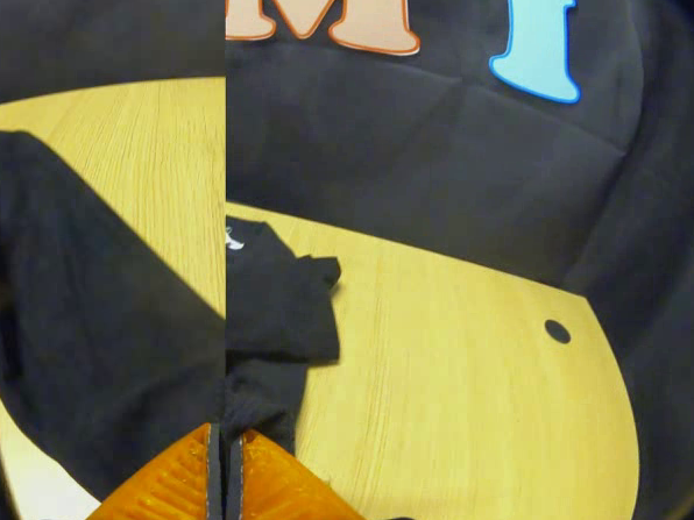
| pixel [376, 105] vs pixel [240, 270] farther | pixel [376, 105] |
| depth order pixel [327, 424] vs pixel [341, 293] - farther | pixel [341, 293] |
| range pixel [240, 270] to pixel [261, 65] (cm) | 46 |
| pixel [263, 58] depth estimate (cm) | 59 |
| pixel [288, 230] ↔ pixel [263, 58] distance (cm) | 36 |
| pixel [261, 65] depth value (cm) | 60 |
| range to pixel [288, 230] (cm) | 59 |
